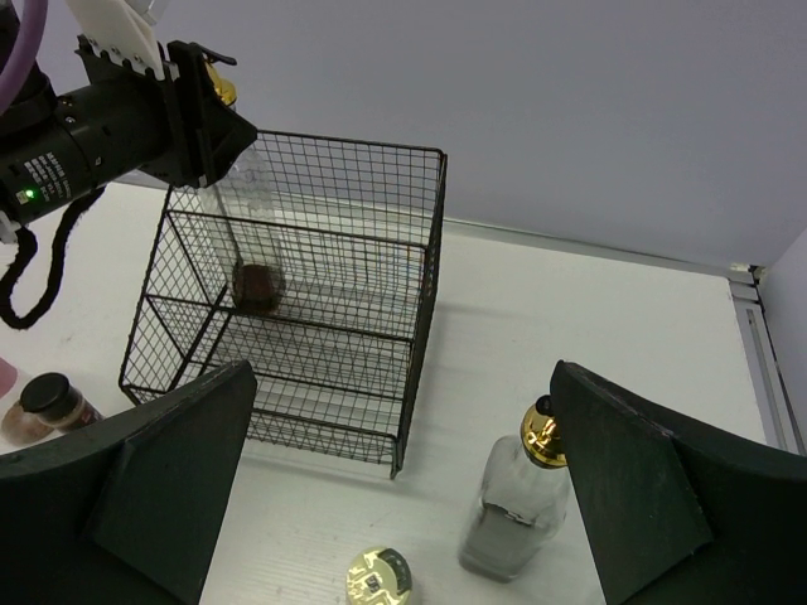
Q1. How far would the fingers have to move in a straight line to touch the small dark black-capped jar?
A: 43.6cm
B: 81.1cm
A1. A

